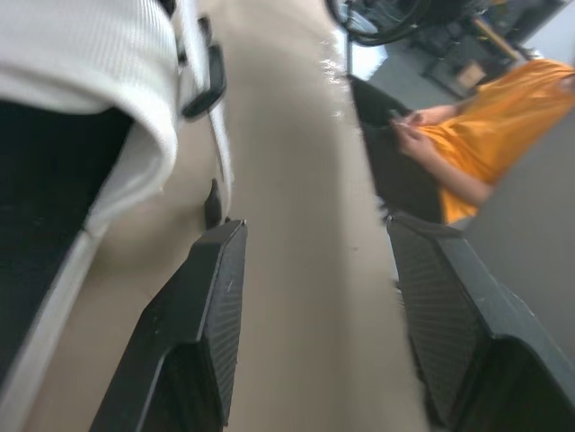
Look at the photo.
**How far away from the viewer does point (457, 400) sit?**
Its depth is about 6.6 centimeters.

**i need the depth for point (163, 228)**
Somewhere near 13.6 centimeters.

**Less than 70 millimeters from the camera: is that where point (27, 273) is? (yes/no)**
no

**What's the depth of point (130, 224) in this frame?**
I'd say 12.8 centimeters.

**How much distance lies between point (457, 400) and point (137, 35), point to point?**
Close to 12.2 centimeters.

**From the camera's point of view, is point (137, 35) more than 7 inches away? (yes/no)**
no

